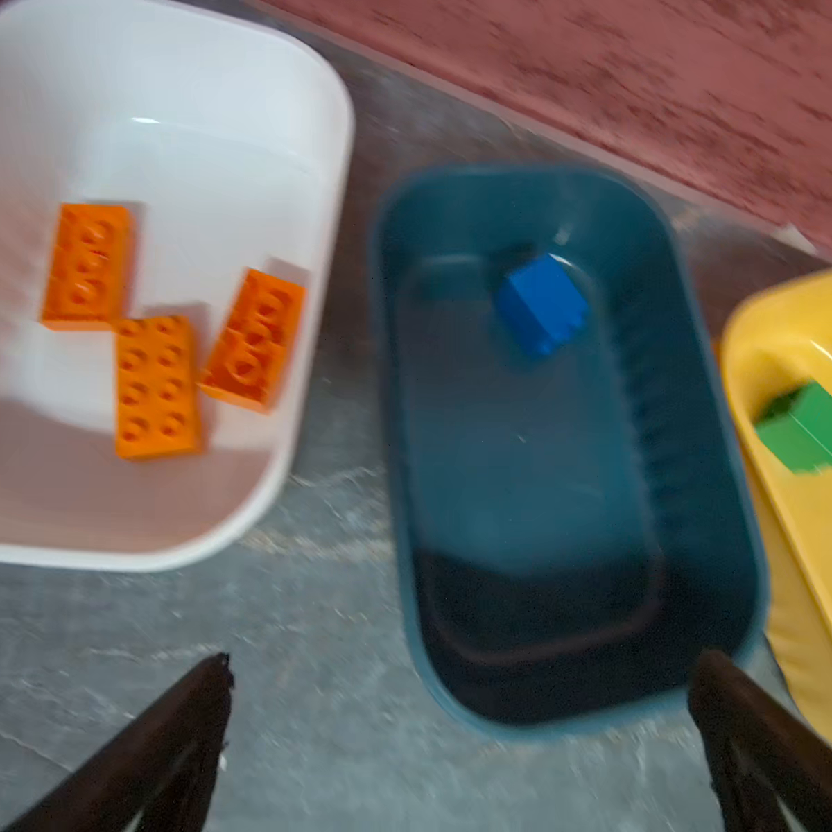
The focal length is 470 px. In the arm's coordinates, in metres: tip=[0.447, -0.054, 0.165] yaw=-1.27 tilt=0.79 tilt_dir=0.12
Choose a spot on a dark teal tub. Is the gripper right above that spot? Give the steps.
Dark teal tub: at (521, 504)
Going straight down, the gripper lands at: (414, 631)
Gap right in the image ≈ 0.064 m
Gap up in the image ≈ 0.054 m
Image right, in the arm's axes = (cos(yaw), sin(yaw)) = (cos(-1.27), sin(-1.27)) = (0.296, -0.955)
Image up, in the arm's axes = (-sin(yaw), cos(yaw)) = (0.955, 0.296)
Move = gap right · image right + gap up · image up = 0.064 · (0.296, -0.955) + 0.054 · (0.955, 0.296) = (0.071, -0.045) m
Goal = tip + move = (0.447, -0.054) + (0.071, -0.045) = (0.518, -0.099) m
Length of the move = √(0.071² + (-0.045)²) = 0.084 m
Lined up (within 0.02 m)? 0.084 ≥ 0.02, so no
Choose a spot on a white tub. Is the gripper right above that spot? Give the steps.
White tub: at (18, 490)
Going straight down, the gripper lands at: (414, 631)
Gap right in the image ≈ -0.179 m
Gap up in the image ≈ 0.054 m
Image right, in the arm's axes = (cos(yaw), sin(yaw)) = (cos(-1.27), sin(-1.27)) = (0.296, -0.955)
Image up, in the arm's axes = (-sin(yaw), cos(yaw)) = (0.955, 0.296)
Move = gap right · image right + gap up · image up = -0.179 · (0.296, -0.955) + 0.054 · (0.955, 0.296) = (-0.001, 0.187) m
Goal = tip + move = (0.447, -0.054) + (-0.001, 0.187) = (0.446, 0.133) m
Length of the move = √((-0.001)² + 0.187²) = 0.187 m
Lined up (within 0.02 m)? 0.187 ≥ 0.02, so no
